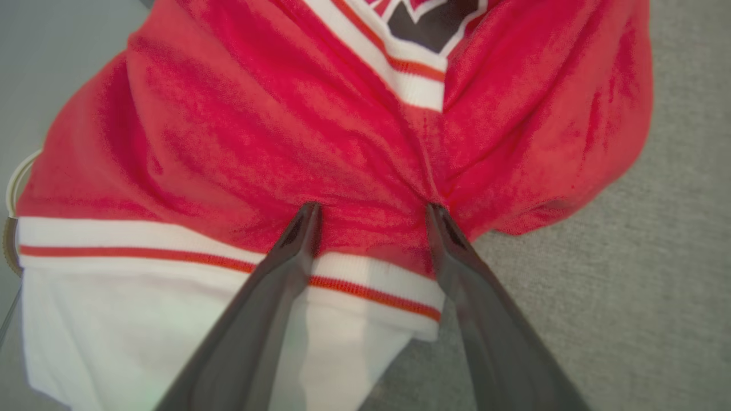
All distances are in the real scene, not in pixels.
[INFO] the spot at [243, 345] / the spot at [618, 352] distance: 4.0 inches
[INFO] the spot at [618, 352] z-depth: 3.0 inches
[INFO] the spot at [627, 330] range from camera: 3.0 inches
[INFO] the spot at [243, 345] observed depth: 2.4 inches
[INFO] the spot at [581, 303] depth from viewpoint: 3.1 inches
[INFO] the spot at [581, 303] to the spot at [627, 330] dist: 0.6 inches
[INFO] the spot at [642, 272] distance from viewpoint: 3.1 inches
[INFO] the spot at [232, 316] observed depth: 2.5 inches
